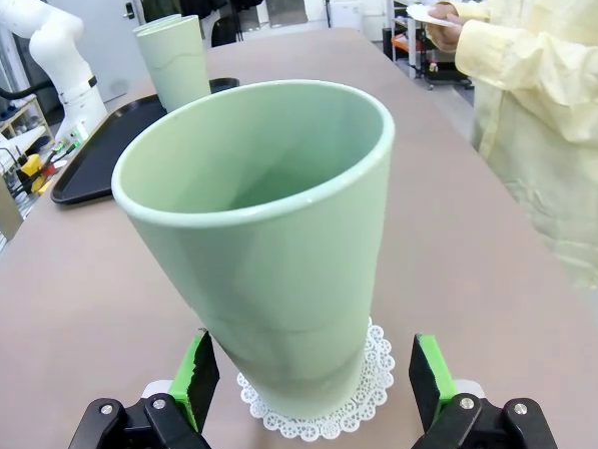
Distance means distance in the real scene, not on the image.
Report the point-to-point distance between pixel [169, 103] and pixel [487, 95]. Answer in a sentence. I get 48.6 centimetres.
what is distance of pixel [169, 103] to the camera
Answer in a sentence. Pixel [169, 103] sits about 47.5 centimetres away.
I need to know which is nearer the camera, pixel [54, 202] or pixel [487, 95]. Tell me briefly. Looks like pixel [54, 202].
